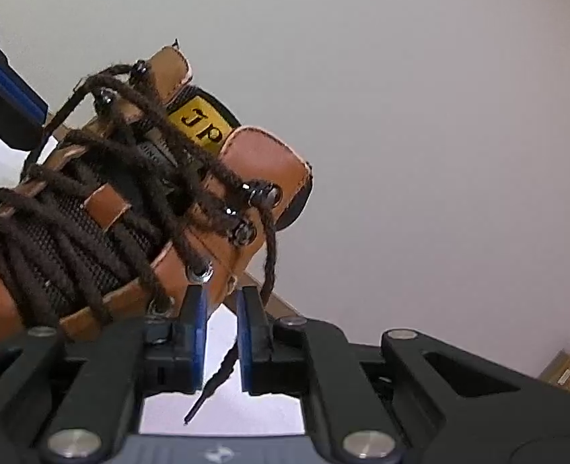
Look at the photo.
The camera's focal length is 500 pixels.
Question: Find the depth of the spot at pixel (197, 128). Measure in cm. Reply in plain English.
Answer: That's 21.0 cm.

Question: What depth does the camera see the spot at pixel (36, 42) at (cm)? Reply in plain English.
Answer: 171.3 cm or so.

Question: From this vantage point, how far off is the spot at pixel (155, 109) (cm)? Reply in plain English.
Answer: Close to 19.2 cm.

